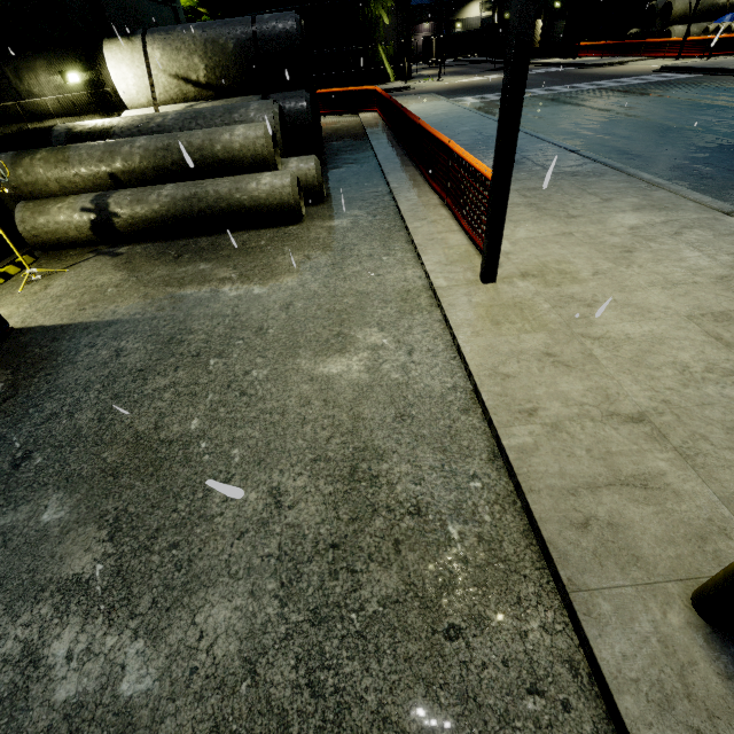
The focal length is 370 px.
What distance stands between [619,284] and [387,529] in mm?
4249

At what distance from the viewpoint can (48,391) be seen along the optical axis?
428 cm

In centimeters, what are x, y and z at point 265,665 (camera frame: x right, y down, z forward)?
(-59, 175, 215)

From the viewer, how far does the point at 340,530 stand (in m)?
2.72

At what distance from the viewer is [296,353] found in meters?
4.40

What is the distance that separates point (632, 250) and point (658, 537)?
4.50m

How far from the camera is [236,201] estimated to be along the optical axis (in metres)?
7.42

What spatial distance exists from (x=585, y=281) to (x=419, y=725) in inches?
192

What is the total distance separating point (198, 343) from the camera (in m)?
4.76

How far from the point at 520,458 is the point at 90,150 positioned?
375 inches

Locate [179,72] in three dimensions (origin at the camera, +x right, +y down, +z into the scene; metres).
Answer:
(-5.41, -8.49, 10.59)

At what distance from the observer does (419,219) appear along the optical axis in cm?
702

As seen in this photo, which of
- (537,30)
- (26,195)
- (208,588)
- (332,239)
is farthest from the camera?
(537,30)

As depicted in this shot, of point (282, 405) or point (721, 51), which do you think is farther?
point (721, 51)

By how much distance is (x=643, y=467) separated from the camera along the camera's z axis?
2727 mm

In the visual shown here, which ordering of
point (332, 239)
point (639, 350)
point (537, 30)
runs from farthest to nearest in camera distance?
point (537, 30) > point (332, 239) > point (639, 350)

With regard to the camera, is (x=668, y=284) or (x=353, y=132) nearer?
(x=668, y=284)

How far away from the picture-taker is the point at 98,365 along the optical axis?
4590 mm

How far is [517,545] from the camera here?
2529 mm

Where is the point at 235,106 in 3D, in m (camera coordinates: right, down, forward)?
(-3.23, -6.42, 9.02)

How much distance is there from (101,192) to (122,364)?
5270mm

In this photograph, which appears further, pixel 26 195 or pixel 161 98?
pixel 161 98

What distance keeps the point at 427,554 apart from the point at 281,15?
46.1 feet
